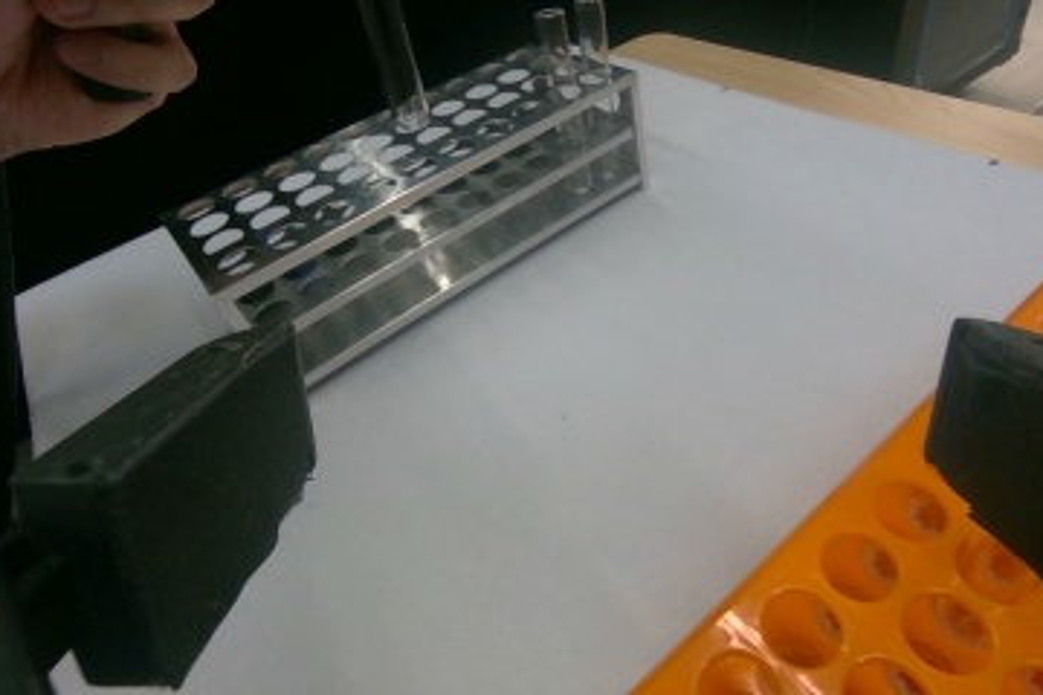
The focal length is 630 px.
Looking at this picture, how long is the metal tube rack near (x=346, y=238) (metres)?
about 0.24 m

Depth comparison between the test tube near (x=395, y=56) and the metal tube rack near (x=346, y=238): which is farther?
the metal tube rack

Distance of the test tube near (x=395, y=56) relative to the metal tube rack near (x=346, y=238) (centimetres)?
about 8 cm

